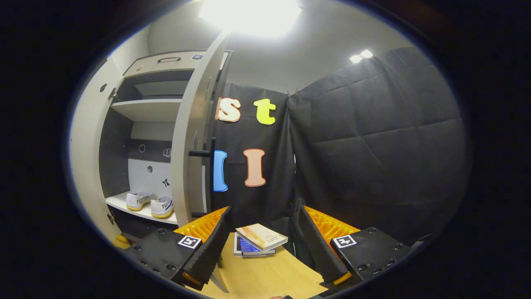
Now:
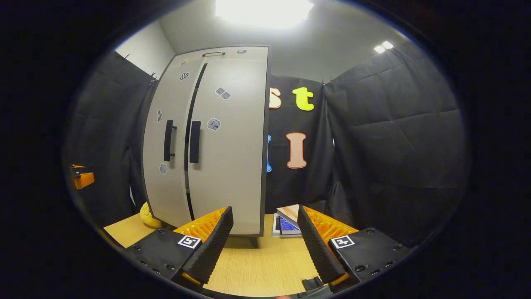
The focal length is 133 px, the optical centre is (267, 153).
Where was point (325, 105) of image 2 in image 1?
[288, 118]
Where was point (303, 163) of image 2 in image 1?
[262, 181]
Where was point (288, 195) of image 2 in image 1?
[246, 215]
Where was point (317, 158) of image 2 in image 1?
[277, 175]
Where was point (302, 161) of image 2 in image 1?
[261, 179]
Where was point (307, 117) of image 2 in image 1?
[267, 131]
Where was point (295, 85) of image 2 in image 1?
[258, 96]
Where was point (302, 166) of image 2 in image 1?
[260, 184]
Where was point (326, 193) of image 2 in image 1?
[288, 210]
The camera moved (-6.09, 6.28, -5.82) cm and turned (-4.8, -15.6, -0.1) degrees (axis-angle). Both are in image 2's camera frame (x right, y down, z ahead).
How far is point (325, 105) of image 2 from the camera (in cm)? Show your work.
Match in image 1: (288, 118)
Lens distortion: too large to triangulate
Depth by eye ≈ 105.9 cm
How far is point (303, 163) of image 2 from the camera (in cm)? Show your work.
Match in image 1: (262, 181)
Lens distortion: small
With the camera's turn undone = (262, 181) rotated by (4.8, 15.6, 0.1) degrees = (299, 170)
Disparity in y = 170 - 163 = 7 px, too small to triangulate
Depth by eye ≈ 104.0 cm
